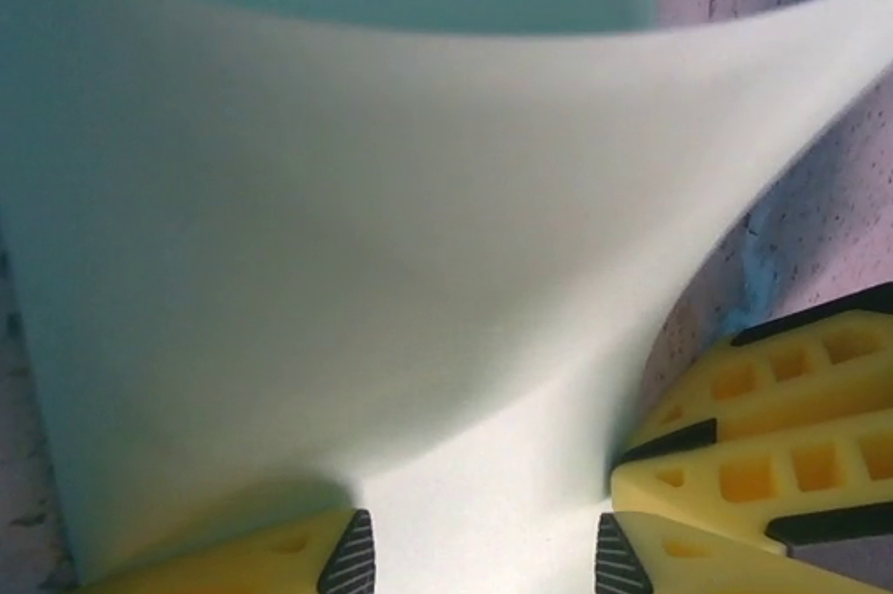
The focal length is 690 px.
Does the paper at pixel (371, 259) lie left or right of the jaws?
left
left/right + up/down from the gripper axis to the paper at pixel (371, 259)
0.5 inches left, then 1.5 inches up
